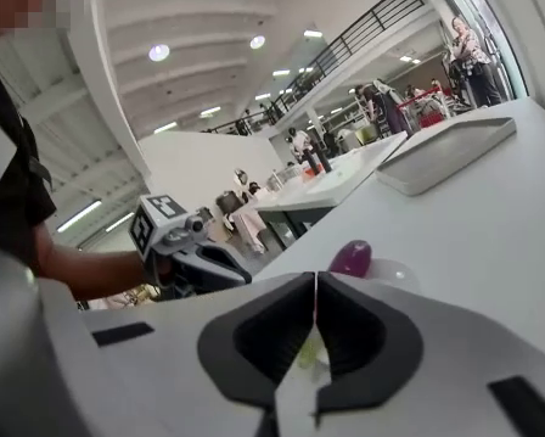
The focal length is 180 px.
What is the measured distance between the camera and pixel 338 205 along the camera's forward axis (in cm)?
53.9

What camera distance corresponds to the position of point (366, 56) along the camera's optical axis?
3255 millimetres

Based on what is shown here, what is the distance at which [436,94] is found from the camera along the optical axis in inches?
40.50

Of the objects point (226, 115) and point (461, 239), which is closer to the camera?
point (461, 239)

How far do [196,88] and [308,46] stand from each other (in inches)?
149.17

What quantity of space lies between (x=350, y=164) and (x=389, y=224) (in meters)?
0.59

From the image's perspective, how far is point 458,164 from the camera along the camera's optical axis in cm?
25.1

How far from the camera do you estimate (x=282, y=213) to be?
38.09 inches

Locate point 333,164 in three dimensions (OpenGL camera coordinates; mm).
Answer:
(371, 324, -1041)

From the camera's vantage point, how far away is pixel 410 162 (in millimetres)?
428

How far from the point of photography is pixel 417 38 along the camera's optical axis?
7.522 ft

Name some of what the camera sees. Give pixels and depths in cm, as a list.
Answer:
- eggplant (350, 258): 22.4 cm

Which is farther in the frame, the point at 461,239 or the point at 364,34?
the point at 364,34

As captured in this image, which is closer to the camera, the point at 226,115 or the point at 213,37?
the point at 213,37

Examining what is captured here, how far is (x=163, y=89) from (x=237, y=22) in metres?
2.79

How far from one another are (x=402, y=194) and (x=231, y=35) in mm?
5979

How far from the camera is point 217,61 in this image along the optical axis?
4.30 metres

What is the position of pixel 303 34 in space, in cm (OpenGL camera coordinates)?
(61.2, 526.4, -365.8)
